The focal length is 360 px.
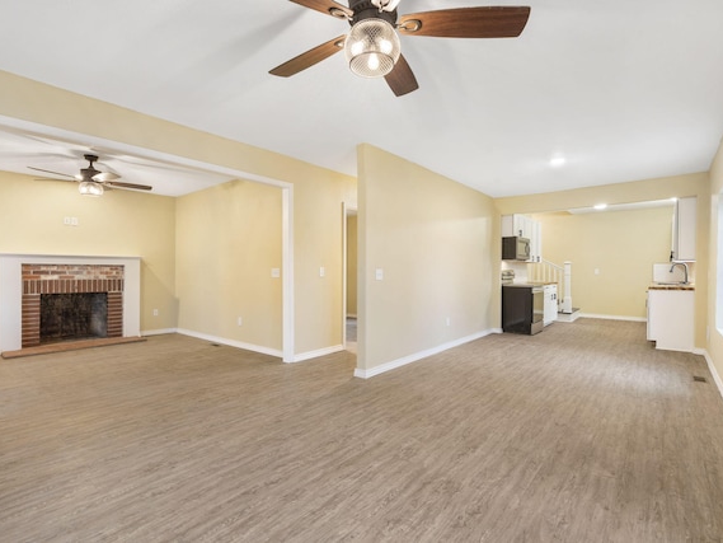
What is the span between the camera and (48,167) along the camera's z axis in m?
4.80

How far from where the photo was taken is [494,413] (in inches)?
118

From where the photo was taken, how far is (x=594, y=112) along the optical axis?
10.5 ft

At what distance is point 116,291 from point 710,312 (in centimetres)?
848

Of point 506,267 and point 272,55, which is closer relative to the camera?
point 272,55

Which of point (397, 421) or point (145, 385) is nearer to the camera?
point (397, 421)

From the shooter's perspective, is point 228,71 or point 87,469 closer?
point 87,469

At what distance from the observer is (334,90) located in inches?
110

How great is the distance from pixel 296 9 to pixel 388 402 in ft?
9.58

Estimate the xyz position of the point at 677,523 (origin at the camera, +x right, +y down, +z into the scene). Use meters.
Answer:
(1.46, 1.16, 1.73)

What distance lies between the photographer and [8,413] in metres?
2.87

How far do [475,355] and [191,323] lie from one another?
16.0ft

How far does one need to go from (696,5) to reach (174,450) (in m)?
3.93

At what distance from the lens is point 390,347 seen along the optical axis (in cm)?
429

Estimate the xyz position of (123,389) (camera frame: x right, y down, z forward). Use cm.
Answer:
(-234, 116, 351)

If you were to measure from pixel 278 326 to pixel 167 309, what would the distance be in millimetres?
3066

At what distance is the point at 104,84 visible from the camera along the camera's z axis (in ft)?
8.76

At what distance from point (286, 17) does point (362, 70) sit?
0.61 m

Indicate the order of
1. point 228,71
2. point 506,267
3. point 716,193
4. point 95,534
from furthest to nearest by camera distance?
1. point 506,267
2. point 716,193
3. point 228,71
4. point 95,534

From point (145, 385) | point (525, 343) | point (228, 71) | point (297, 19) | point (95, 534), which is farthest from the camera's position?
point (525, 343)

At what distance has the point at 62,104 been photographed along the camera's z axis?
2.73 metres

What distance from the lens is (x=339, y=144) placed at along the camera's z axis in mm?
3969

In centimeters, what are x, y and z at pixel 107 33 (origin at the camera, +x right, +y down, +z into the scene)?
(-151, -141, 211)
